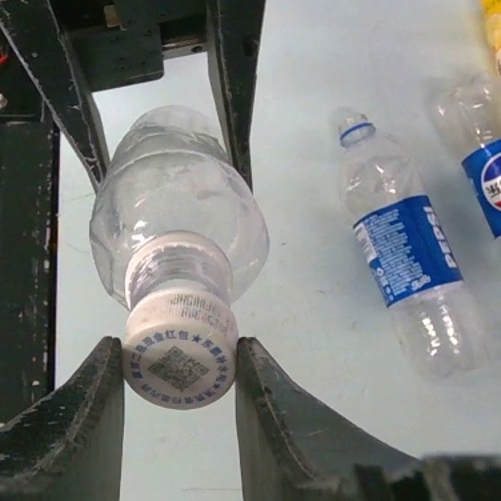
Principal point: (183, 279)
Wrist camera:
How is the blue-labelled bottle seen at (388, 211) positioned relative to the camera? Give its x, y, z in inches, where the axes are x right, y up, z backward.
=> (6.5, 2.2, -18.1)
